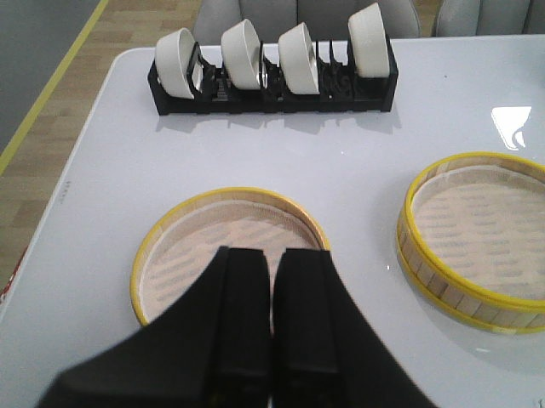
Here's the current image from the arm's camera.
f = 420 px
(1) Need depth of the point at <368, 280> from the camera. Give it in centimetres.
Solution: 51.0
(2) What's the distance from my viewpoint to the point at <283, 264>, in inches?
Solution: 4.2
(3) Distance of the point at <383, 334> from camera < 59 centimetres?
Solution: Yep.
